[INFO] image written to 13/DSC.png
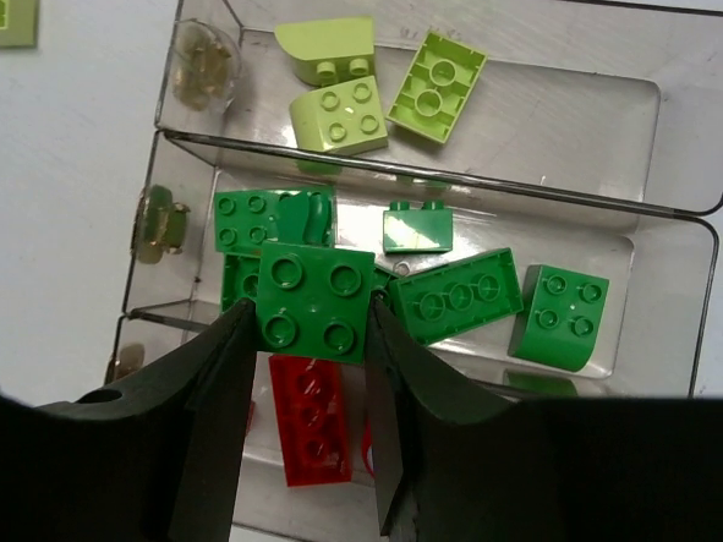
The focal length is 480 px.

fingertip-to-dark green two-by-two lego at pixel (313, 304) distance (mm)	15
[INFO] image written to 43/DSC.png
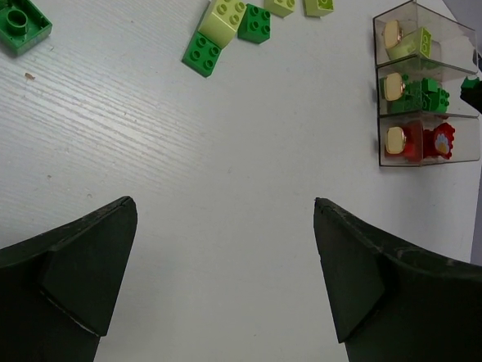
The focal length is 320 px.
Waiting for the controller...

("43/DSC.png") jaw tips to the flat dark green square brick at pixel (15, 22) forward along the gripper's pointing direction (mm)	151
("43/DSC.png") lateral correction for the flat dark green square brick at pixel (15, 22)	left
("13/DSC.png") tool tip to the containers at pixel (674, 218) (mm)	144
